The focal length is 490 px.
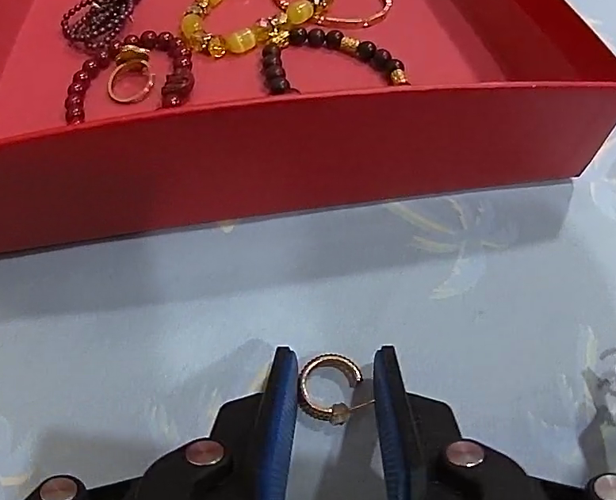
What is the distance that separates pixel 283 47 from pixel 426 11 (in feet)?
0.271

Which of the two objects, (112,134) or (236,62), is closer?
(112,134)

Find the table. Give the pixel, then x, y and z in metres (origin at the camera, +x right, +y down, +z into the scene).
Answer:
(175,337), at (-0.037, 0.025, 0.131)

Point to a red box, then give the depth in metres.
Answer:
(254,187), 0.136 metres

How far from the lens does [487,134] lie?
134 mm

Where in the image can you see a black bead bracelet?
(334, 52)

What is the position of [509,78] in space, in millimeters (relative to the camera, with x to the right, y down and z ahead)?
(89, -76, 195)

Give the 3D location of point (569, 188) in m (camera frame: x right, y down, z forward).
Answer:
(0.101, -0.023, 0.168)

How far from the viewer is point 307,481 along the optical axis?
114 millimetres

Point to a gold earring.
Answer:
(331, 389)

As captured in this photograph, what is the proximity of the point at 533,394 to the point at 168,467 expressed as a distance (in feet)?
0.342

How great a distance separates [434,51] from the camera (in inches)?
7.96

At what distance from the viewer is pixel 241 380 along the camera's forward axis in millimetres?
127

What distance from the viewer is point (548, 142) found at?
0.469ft

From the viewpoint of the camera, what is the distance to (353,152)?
0.131 meters

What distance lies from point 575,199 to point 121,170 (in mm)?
158

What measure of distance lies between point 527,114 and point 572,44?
0.057 metres

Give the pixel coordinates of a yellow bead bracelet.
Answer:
(246, 17)

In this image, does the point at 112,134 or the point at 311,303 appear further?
the point at 311,303

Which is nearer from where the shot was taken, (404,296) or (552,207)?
(404,296)

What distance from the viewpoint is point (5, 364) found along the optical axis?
122 mm

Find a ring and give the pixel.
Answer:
(132, 84)

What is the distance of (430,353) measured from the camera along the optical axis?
0.438 feet
